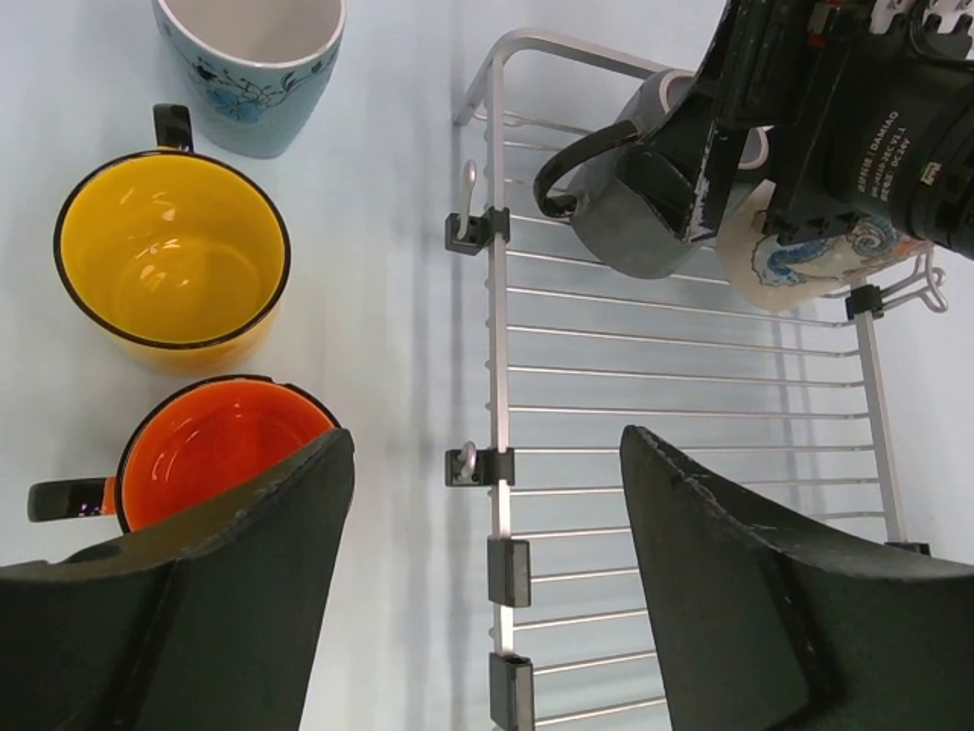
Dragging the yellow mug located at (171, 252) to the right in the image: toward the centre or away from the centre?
Toward the centre.
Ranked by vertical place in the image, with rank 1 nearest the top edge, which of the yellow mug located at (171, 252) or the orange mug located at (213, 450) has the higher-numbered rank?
The orange mug.
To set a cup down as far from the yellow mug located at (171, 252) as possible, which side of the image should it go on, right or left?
Right.
